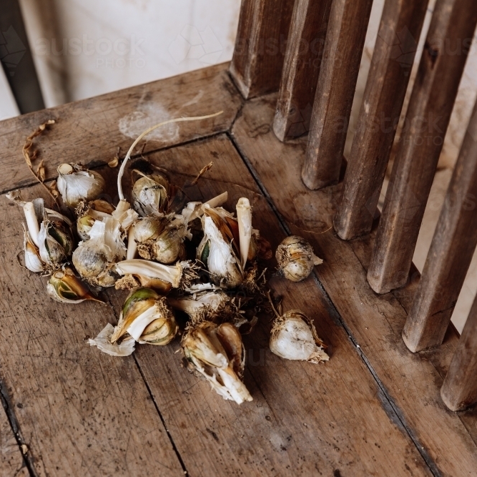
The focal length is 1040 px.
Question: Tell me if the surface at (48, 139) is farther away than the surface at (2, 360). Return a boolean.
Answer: True

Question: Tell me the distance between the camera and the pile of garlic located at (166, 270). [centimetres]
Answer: 81.1 centimetres.

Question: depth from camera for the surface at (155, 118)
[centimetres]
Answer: 94.5 centimetres.

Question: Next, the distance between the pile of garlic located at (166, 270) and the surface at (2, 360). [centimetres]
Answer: 14.5 centimetres.

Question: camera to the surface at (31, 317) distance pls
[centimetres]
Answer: 82.4 centimetres.

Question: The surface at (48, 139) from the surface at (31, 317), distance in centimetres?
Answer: 18.5 centimetres.

